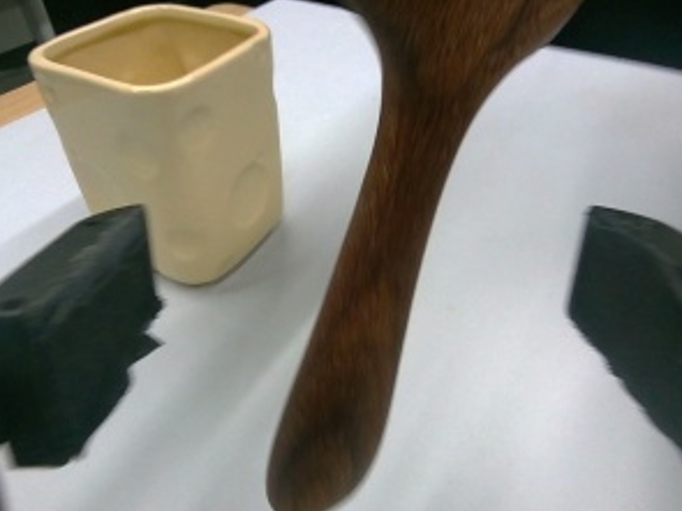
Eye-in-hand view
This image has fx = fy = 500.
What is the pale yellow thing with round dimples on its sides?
A ceramic-looking cup

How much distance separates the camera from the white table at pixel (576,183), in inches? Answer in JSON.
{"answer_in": 12.8}

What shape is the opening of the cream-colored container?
Square with rounded corners

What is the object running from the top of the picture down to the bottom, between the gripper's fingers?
It is a dark brown wooden utensil with a long handle, like a spoon or spatula.

